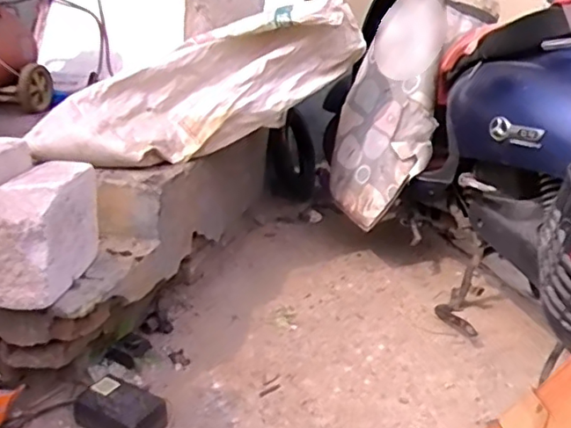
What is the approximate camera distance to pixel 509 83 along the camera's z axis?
1.182m

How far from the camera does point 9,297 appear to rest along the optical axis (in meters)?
0.920

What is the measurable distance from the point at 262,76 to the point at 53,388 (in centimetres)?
81.3

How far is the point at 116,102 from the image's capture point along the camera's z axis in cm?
128.3

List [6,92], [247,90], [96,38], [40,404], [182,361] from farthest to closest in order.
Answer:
[96,38] > [6,92] > [247,90] > [182,361] > [40,404]

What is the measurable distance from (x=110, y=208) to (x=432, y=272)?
0.936m

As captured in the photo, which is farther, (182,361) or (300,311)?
(300,311)

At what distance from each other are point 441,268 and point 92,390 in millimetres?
1035

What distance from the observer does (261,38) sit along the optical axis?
1.380 m

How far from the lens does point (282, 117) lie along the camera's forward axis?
1.709 meters

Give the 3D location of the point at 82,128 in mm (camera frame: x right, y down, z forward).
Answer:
(-419, -177, 1212)

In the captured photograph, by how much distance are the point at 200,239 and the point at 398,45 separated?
758mm

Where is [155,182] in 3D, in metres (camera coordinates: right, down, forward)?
(-0.265, -0.065, 1.190)

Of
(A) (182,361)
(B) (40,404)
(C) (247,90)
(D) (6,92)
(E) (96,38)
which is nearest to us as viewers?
(B) (40,404)

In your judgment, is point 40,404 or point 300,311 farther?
point 300,311

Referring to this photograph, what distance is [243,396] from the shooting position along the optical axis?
1136mm

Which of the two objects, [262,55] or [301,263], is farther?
[301,263]

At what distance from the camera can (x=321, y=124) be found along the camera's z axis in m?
2.315

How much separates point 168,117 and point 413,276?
81.2 centimetres

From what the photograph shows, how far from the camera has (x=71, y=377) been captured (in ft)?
3.626

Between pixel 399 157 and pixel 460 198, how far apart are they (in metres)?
0.196

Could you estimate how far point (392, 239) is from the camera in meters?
1.782

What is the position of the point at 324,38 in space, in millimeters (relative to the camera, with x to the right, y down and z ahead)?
(97, -435, 1407)
